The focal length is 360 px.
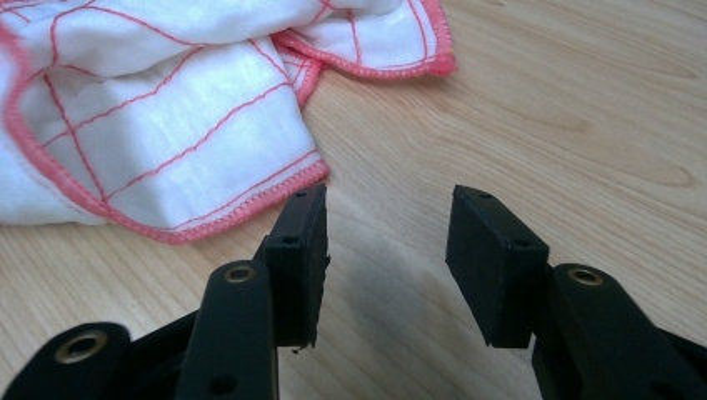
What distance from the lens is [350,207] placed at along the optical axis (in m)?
0.139

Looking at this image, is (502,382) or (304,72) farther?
(304,72)

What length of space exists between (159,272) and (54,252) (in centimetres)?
4.3

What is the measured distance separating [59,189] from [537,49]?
22.0 cm

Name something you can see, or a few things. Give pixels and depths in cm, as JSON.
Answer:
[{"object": "cloth", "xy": [169, 125], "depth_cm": 16.2}]

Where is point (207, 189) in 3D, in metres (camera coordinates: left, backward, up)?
(0.057, -0.141, 0.004)

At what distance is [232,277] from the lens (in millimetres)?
70

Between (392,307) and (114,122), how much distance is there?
0.491 feet

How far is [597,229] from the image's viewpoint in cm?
13.1

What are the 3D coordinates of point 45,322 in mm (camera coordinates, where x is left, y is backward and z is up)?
(103, -120, -41)

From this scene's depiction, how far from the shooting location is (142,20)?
15.0 cm

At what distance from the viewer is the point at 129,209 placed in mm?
142

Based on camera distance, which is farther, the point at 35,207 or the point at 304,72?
the point at 304,72

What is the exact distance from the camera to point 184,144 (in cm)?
15.5

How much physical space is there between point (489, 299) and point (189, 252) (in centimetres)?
10.5

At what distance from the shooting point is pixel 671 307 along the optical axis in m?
0.116

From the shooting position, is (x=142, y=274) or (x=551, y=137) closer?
(x=142, y=274)

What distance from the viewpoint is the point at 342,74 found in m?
0.179
